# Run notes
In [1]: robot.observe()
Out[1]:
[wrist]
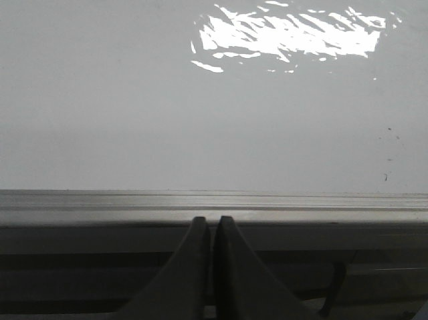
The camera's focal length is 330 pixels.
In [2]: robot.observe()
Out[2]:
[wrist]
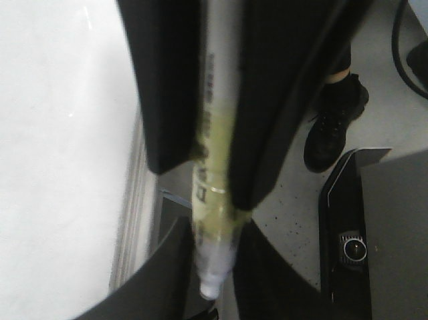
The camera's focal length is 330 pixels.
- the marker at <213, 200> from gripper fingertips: 3.9 cm.
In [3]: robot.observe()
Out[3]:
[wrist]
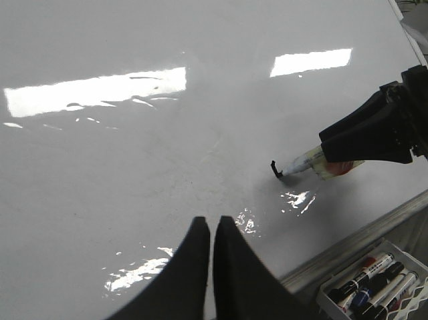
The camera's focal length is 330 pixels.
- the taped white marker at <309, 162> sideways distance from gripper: 9.9 cm right.
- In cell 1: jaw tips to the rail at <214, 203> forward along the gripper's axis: 6.5 cm.
